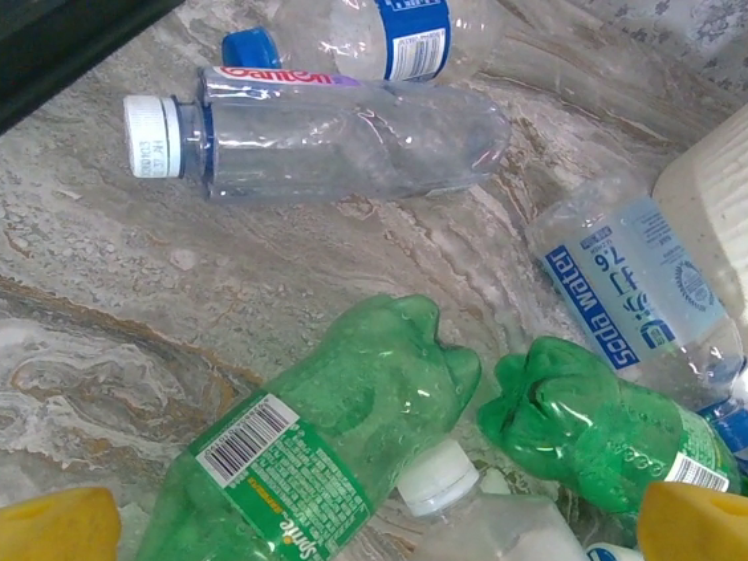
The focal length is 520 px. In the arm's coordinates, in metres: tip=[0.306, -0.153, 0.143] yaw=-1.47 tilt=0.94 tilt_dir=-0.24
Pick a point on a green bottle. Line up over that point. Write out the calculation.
Green bottle: at (246, 529)
Going straight down, the gripper lands at: (276, 529)
Error right in the picture ≈ -0.008 m
Error up in the picture ≈ 0.000 m
Picture right, in the arm's axes = (cos(yaw), sin(yaw)) = (cos(-1.47), sin(-1.47)) = (0.101, -0.995)
Picture up, in the arm's axes = (-sin(yaw), cos(yaw)) = (0.995, 0.101)
Move = error right × picture right + error up × picture up = -0.008 × (0.101, -0.995) + 0.000 × (0.995, 0.101) = (-0.001, 0.008) m
New position = tip + move = (0.306, -0.153) + (-0.001, 0.008) = (0.305, -0.145) m
Distance to move = √((-0.001)² + 0.008²) = 0.008 m
Already lined up (within 0.02 m)? 0.008 < 0.02, so yes
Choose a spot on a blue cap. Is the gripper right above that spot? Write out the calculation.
Blue cap: at (251, 47)
Going straight down, the gripper lands at: (276, 529)
Error right in the picture ≈ -0.024 m
Error up in the picture ≈ 0.206 m
Picture right, in the arm's axes = (cos(yaw), sin(yaw)) = (cos(-1.47), sin(-1.47)) = (0.101, -0.995)
Picture up, in the arm's axes = (-sin(yaw), cos(yaw)) = (0.995, 0.101)
Move = error right × picture right + error up × picture up = -0.024 × (0.101, -0.995) + 0.206 × (0.995, 0.101) = (0.203, 0.045) m
New position = tip + move = (0.306, -0.153) + (0.203, 0.045) = (0.509, -0.108) m
Distance to move = √(0.203² + 0.045²) = 0.208 m
Lined up (within 0.02 m)? 0.208 ≥ 0.02, so no
